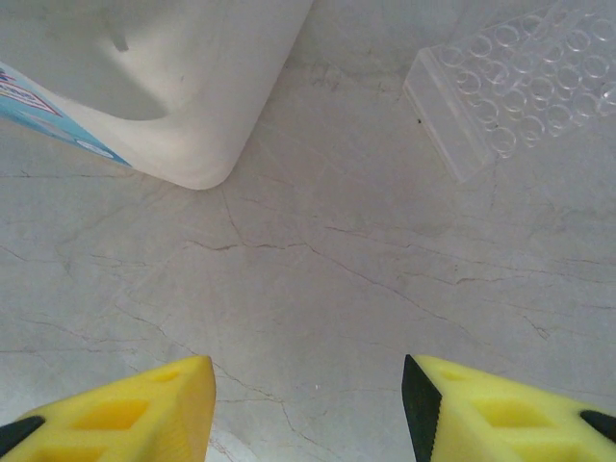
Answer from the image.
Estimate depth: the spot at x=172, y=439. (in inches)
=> ~2.6in
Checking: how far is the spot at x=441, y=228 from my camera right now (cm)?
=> ~22.5cm
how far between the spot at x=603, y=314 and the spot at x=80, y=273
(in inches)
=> ~11.8in
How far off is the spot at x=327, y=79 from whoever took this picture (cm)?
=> ~24.5cm
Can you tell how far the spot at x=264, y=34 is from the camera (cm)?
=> ~16.7cm
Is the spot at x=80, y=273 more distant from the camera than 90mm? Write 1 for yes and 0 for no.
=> 1
